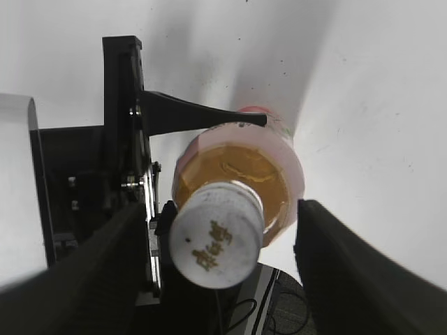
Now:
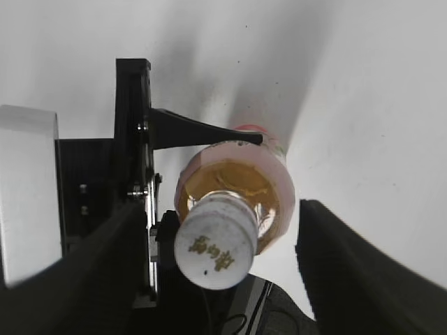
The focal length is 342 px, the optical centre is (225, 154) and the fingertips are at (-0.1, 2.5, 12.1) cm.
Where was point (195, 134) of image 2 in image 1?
[194, 117]
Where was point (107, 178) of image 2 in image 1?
[98, 169]
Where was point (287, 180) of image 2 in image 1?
[295, 164]
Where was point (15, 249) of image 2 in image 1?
out of view
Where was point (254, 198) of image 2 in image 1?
[259, 185]
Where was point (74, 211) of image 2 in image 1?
[64, 206]
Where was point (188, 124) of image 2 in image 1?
[185, 107]
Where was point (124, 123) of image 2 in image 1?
[115, 109]
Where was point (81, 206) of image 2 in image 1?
[71, 201]
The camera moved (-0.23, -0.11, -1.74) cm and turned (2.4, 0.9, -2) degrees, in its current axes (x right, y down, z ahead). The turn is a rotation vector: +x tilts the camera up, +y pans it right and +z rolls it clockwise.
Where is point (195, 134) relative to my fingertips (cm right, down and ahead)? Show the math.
In image 1: (194, 117)
Lens distortion: small
Without the rotation = (194, 117) rotated by (-2.4, -0.9, 2) degrees = (190, 130)
Disparity in x = 190 - 195 = -5 px, too small to triangulate
Depth ≈ 20.7 cm
Right of the camera = (x - centre x) * depth / focal length = (195 - 225) * 20.7 / 342 = -1.8 cm
Down from the camera = (y - centre y) * depth / focal length = (134 - 154) * 20.7 / 342 = -1.2 cm
From the fingertips = (right, down, depth) - fingertips = (-1.8, -1.2, 20.7) - (-0.1, 2.5, 12.1) = (-1.7, -3.7, 8.6) cm
Between the fingers? no
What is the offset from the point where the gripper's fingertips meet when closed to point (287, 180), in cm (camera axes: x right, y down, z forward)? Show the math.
In image 1: (295, 164)
Lens distortion: small
Without the rotation = (295, 164) rotated by (-2.4, -0.9, 2) degrees = (289, 181)
Disparity in x = 289 - 287 = 2 px, too small to triangulate
Depth ≈ 17.1 cm
Right of the camera = (x - centre x) * depth / focal length = (287 - 225) * 17.1 / 342 = 3.1 cm
Down from the camera = (y - centre y) * depth / focal length = (180 - 154) * 17.1 / 342 = 1.3 cm
From the fingertips = (right, down, depth) - fingertips = (3.1, 1.3, 17.1) - (-0.1, 2.5, 12.1) = (3.2, -1.2, 5.0) cm
Between the fingers? no
